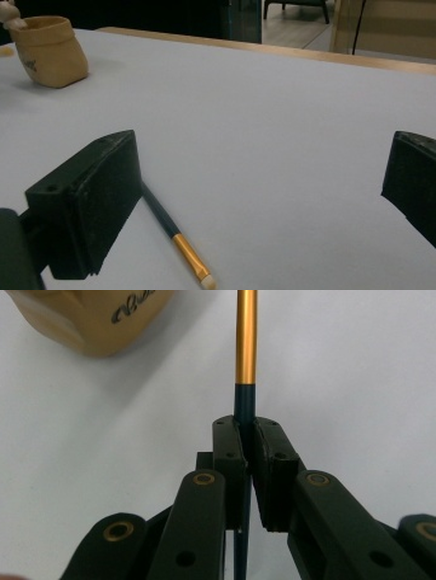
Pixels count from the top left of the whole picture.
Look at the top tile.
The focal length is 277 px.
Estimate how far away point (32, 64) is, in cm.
35.9
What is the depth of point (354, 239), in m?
0.174
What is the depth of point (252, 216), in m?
0.194
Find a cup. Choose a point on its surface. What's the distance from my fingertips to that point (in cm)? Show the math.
Where the fingertips would meet: at (269, 168), depth ≈ 11.2 cm
Cup: at (48, 51), depth ≈ 35.0 cm
Ahead = object depth - fingertip depth = 35.0 - 11.2 = 23.8 cm
Right of the fingertips ≈ -26.2 cm
Down from the fingertips ≈ -13.5 cm
Distance = sqrt(ahead^2 + right^2 + down^2) = sqrt(23.8^2 + (-26.2)^2 + (-13.5)^2) = 37.9 cm
